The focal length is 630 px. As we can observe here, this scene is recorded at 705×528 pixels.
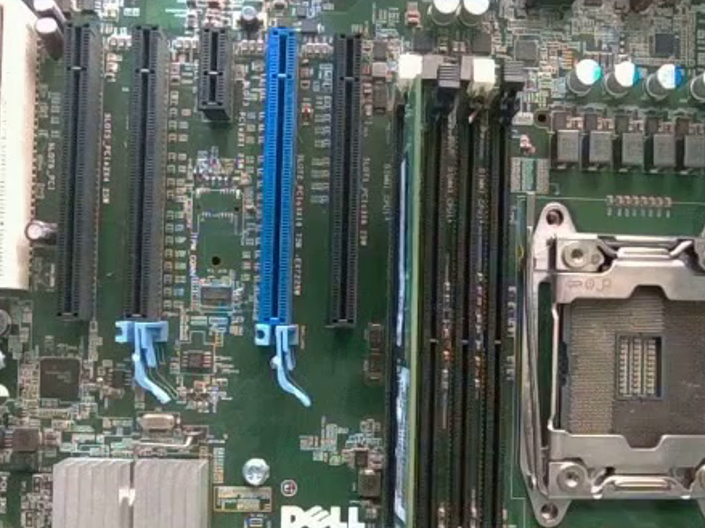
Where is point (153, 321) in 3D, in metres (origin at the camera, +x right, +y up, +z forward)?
(-0.060, -0.018, 0.193)

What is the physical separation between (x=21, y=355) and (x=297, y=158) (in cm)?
10.7

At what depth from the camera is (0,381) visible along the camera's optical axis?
19.7cm

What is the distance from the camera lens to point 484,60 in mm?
190

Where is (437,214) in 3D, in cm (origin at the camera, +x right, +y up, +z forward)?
(2.7, 1.5, 20.2)

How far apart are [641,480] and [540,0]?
0.16 meters

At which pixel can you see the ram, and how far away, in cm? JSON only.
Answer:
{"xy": [403, 328], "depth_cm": 18.2}

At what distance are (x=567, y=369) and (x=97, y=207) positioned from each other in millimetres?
156

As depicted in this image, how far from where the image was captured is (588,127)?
0.21m

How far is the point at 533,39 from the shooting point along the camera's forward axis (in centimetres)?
21.1

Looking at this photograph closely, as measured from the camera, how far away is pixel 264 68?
207mm

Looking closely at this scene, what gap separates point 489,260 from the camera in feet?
0.66

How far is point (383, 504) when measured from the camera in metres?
0.20

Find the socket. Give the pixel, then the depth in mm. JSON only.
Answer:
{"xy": [641, 349], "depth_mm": 199}

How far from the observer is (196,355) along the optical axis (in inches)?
7.80

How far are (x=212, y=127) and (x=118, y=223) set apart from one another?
43mm

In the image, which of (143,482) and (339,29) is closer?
(143,482)

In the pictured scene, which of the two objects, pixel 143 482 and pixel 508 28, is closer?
pixel 143 482
